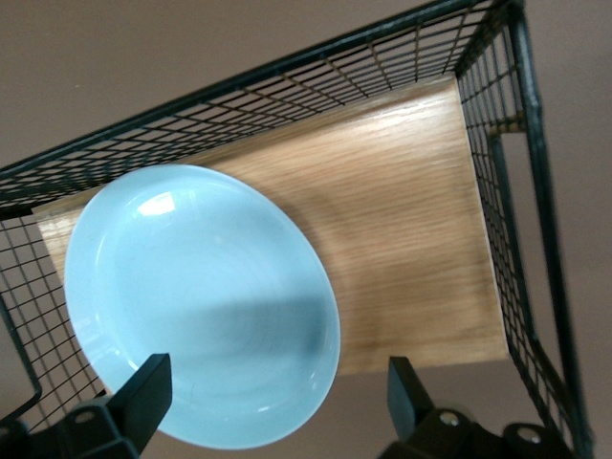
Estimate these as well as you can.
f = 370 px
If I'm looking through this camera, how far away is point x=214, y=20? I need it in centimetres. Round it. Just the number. 36
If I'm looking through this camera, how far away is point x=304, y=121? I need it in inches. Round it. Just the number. 8
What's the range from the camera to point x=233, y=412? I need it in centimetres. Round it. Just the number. 23
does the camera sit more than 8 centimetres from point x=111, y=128 Yes
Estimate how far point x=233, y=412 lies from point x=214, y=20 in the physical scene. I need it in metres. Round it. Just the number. 0.34
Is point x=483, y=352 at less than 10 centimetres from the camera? No
